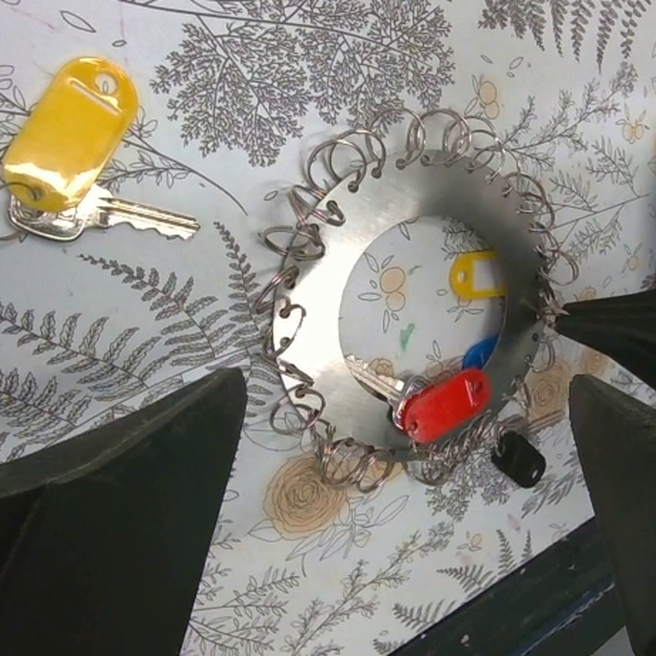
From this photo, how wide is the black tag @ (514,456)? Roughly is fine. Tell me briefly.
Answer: Roughly 2 cm.
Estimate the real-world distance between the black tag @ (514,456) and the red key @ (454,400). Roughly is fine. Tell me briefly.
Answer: About 7 cm apart.
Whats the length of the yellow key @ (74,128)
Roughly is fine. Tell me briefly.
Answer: Roughly 5 cm.
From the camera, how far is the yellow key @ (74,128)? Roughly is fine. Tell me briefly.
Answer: Roughly 16 cm from the viewpoint.
